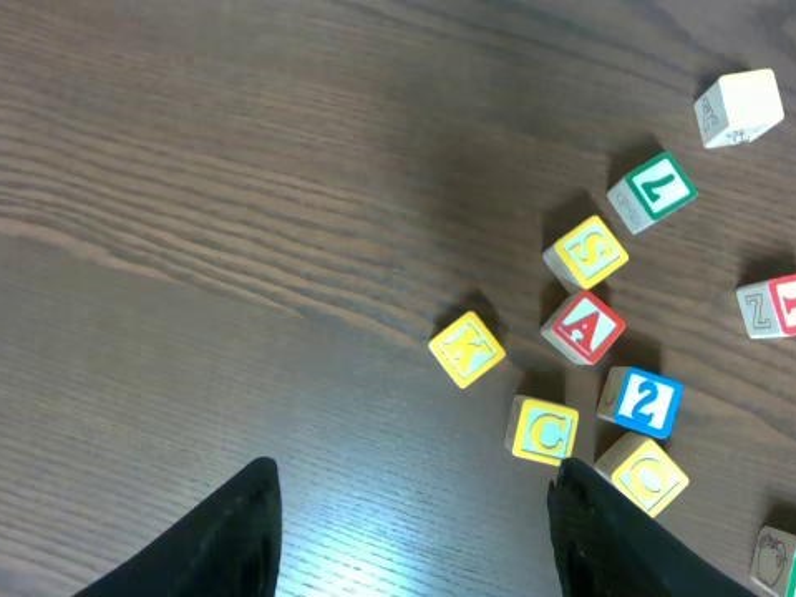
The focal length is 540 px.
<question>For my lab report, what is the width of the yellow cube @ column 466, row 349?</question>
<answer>3.0 cm</answer>
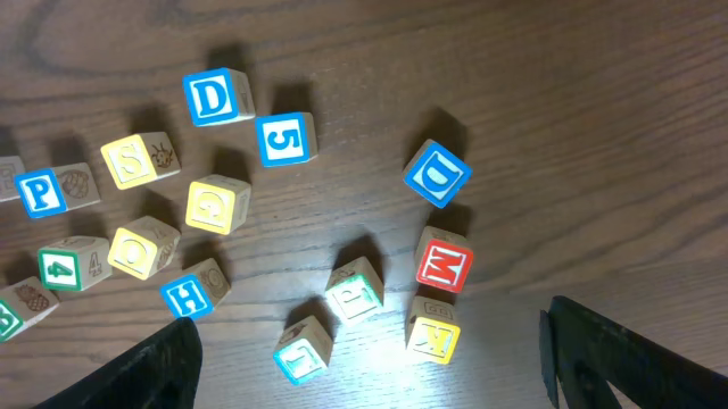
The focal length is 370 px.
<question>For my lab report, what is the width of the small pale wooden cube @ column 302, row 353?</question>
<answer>4.1 cm</answer>
